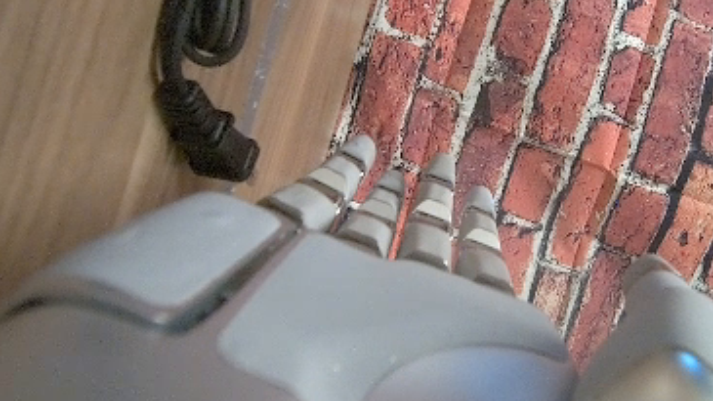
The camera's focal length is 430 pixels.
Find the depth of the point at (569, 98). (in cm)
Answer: Approximately 48.5 centimetres
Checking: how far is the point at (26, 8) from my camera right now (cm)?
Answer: Approximately 11.3 centimetres
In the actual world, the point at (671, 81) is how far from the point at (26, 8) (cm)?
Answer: Approximately 58.7 centimetres
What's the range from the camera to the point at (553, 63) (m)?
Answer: Approximately 0.483 metres
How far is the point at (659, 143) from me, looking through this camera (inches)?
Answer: Approximately 18.5 inches
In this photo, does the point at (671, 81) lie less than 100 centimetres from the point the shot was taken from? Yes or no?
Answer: Yes
